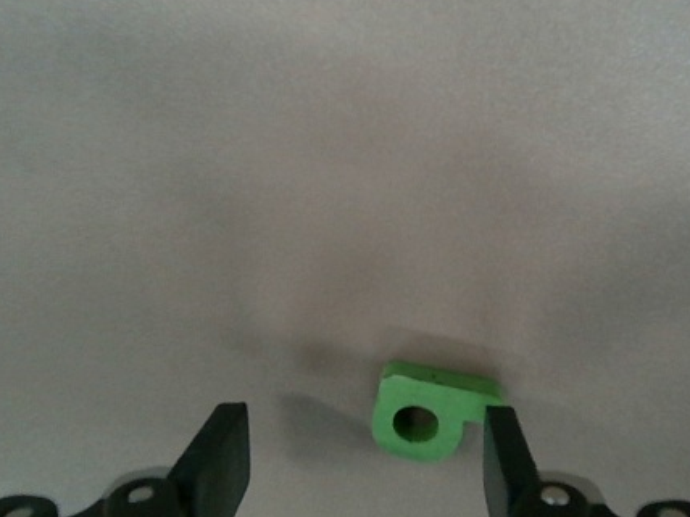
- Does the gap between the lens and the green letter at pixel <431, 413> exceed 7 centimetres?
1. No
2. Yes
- 2.
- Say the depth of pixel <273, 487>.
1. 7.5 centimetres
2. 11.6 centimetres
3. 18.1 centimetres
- 3.
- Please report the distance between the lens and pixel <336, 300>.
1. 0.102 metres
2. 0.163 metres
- 2.
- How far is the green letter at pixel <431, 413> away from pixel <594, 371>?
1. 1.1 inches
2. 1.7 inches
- 2.
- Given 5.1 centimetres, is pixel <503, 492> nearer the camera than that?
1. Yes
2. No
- 2.
